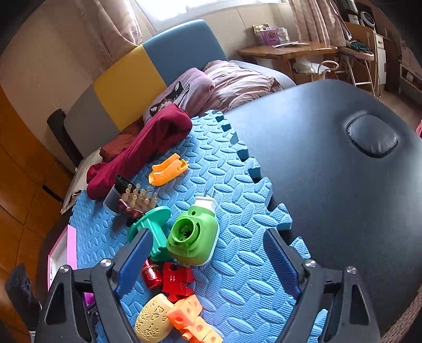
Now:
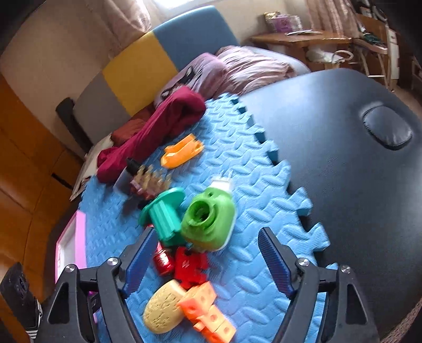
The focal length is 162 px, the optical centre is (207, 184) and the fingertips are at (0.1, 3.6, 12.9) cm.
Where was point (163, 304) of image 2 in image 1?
[153, 316]
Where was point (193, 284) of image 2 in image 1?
[180, 297]
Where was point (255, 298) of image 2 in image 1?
[240, 309]
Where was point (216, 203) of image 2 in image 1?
[199, 220]
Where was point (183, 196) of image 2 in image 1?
[169, 214]
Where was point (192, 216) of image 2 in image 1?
[177, 233]
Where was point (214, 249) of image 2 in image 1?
[199, 265]
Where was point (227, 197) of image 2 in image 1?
[210, 215]
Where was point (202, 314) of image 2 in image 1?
[189, 324]
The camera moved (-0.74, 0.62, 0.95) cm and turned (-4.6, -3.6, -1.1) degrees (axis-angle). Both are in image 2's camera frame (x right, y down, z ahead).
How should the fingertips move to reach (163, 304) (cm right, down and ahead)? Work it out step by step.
Match in image 1: (153, 316)
Lens distortion: too large to triangulate
Depth by eye ≈ 12.5 cm
Right of the camera ≈ -4.4 cm
Down from the camera ≈ 12.0 cm
Offset = (right, down, depth) - fingertips = (-4.4, 12.0, 12.5) - (0.1, 3.6, 12.9) = (-4.5, 8.4, -0.4) cm
Between the fingers? no
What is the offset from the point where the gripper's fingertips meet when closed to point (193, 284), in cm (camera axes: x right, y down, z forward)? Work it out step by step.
Match in image 1: (180, 297)
Lens distortion: too large to triangulate
Depth by eye ≈ 14.3 cm
Right of the camera ≈ -1.4 cm
Down from the camera ≈ 10.2 cm
Offset = (right, down, depth) - fingertips = (-1.4, 10.2, 14.3) - (0.1, 3.6, 12.9) = (-1.5, 6.6, 1.4) cm
Between the fingers? no
